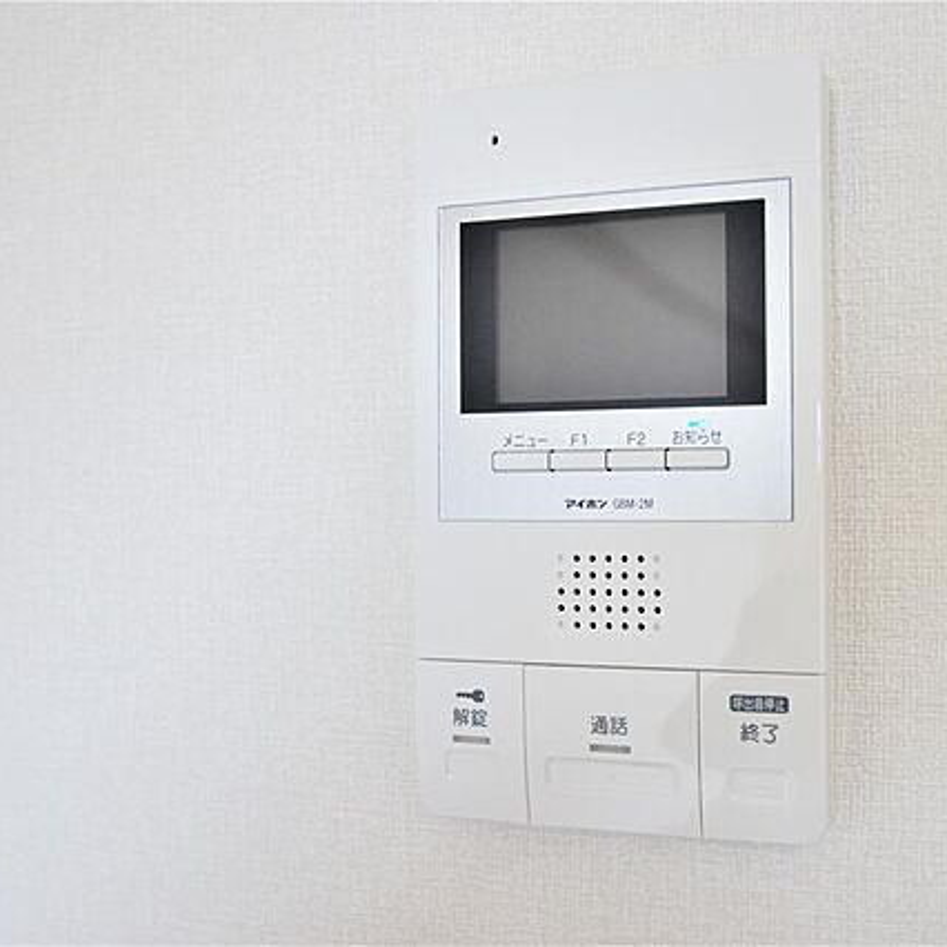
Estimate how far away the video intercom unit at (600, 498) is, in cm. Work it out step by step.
Opposite edges: (620, 76), (625, 833)
Real size ≈ 23.6 cm
Apparent size = √((625 - 620)² + (833 - 76)²) = 757 px
Focal length ≈ 1070 px
Depth = focal length × real size / apparent size = 1070 × 23.6 / 757 = 33.4 cm
